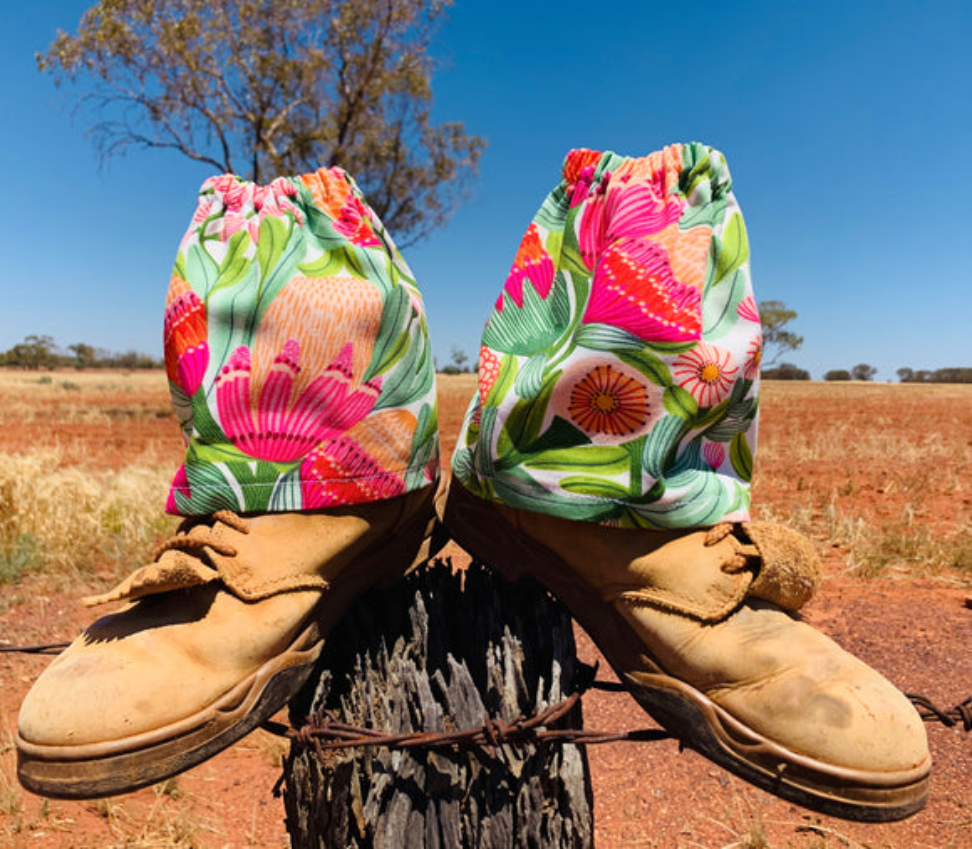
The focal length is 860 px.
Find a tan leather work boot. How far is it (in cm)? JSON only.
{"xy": [723, 652], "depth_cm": 41.2}
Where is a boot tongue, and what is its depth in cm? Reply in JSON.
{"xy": [726, 571], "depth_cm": 42.6}
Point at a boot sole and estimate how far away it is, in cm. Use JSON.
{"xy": [681, 694], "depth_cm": 42.1}
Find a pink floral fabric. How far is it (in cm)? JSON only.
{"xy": [624, 352], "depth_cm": 42.3}
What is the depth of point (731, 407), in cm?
44.3
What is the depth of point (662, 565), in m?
0.431
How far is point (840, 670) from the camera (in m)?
0.407
